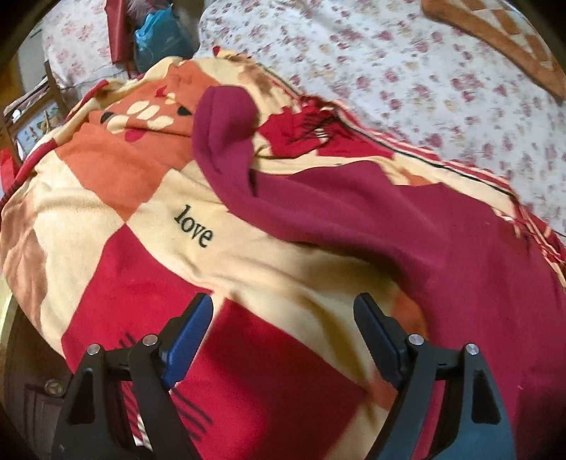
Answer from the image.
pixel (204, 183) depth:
218 millimetres
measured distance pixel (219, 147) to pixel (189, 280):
146 millimetres
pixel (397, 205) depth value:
169 millimetres
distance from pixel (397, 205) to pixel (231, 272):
150 millimetres
